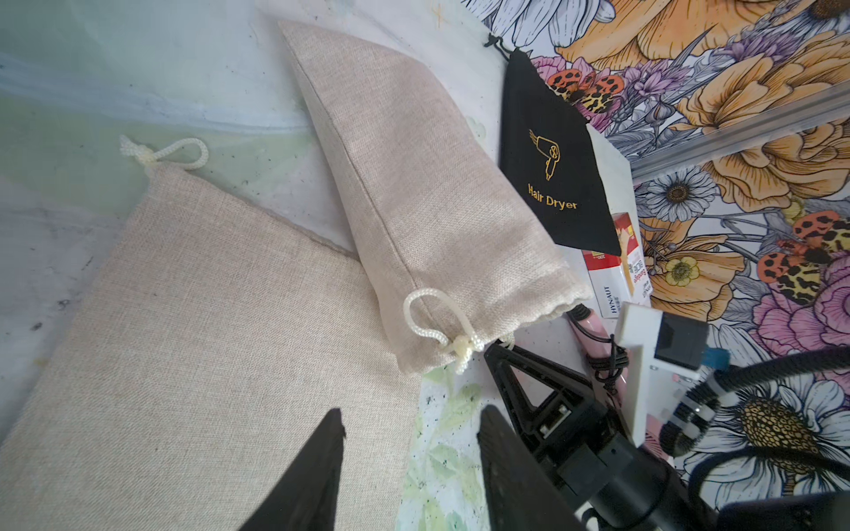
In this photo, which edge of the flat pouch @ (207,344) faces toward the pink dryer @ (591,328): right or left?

right

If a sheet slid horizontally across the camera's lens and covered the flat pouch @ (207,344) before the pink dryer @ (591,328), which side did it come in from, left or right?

left

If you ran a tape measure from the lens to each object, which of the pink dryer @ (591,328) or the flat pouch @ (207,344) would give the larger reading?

the pink dryer

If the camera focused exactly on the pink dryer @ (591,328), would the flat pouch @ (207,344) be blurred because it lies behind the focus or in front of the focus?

in front of the focus

